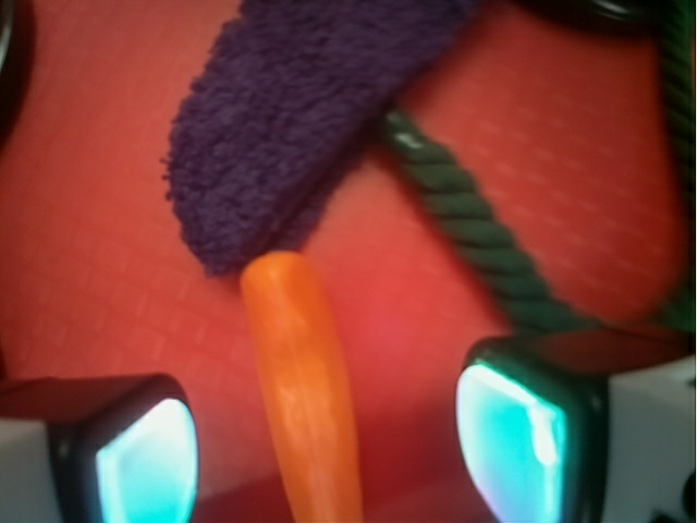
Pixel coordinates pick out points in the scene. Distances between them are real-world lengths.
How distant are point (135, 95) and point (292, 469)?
9.5cm

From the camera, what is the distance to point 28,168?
0.284 feet

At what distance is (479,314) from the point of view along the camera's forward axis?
0.09m

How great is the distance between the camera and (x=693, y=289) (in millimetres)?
82

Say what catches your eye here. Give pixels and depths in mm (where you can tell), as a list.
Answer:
- purple cloth (295, 121): 74 mm
- green rope (479, 241)
- small orange slice (306, 393): 68 mm

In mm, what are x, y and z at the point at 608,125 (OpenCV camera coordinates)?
(76, -38, 91)

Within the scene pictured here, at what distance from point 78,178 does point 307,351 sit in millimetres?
73

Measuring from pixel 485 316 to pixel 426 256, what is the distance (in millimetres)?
21

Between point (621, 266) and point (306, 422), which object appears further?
point (621, 266)

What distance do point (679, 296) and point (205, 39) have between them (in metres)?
0.14

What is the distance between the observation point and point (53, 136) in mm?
87

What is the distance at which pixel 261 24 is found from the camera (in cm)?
7.3

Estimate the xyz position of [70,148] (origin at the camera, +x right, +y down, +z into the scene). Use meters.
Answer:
(-0.067, -0.030, 0.087)

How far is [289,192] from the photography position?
75 mm

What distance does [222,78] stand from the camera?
7.4 cm

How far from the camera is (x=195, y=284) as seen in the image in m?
0.09
